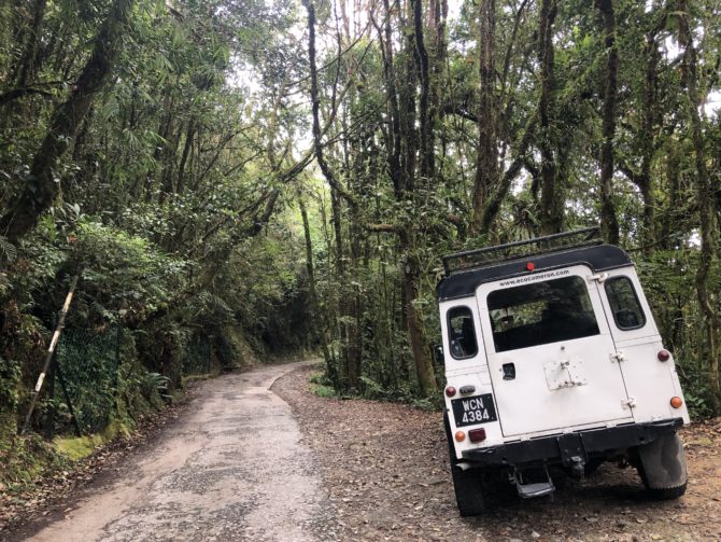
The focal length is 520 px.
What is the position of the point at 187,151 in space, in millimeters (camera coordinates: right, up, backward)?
(-5836, 4036, -17578)

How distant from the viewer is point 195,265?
15508 millimetres

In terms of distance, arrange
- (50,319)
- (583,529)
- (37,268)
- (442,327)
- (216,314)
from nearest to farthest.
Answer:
(583,529) < (442,327) < (37,268) < (50,319) < (216,314)

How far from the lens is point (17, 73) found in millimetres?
8398

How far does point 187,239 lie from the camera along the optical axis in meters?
17.3

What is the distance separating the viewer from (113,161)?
40.2ft

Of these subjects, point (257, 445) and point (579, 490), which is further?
point (257, 445)

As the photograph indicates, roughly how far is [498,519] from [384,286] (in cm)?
1353

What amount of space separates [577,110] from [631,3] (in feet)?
6.64

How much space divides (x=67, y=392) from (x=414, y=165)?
9427 mm

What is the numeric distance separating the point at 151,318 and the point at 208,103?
6.58 meters

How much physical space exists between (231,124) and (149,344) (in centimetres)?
799

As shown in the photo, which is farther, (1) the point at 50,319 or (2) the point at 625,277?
(1) the point at 50,319

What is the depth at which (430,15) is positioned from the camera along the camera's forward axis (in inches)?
542

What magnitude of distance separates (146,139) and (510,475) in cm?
970

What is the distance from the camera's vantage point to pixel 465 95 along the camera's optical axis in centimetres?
1412

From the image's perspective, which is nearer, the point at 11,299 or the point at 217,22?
the point at 11,299

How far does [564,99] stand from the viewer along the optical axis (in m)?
9.74

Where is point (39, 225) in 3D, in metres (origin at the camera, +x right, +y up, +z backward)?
(-5.06, 0.71, -8.20)

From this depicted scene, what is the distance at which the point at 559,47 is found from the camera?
1202 centimetres

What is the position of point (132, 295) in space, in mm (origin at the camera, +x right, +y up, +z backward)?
(-4918, -535, -11242)

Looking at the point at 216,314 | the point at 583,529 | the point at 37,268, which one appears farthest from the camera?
the point at 216,314

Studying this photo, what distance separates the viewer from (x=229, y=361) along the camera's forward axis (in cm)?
3409
